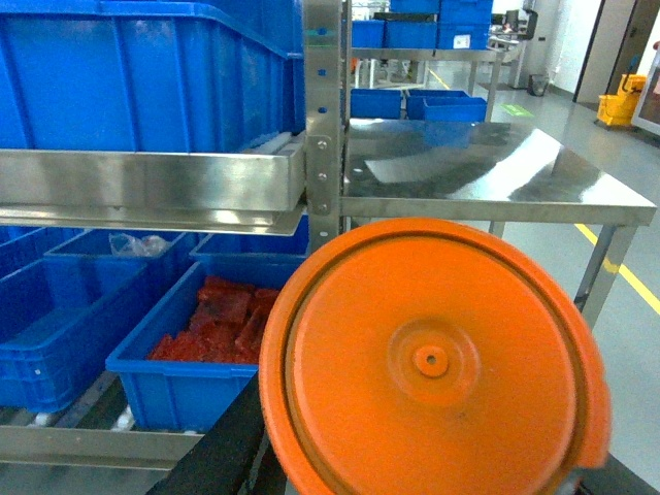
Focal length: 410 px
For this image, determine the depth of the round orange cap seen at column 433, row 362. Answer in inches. 2.6
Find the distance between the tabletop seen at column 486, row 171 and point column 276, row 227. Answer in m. 0.523
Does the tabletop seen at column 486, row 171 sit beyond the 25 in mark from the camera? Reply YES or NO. YES
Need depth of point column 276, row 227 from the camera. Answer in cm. 54.6
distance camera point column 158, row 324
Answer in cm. 91.0
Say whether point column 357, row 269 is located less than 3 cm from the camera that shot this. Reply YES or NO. NO
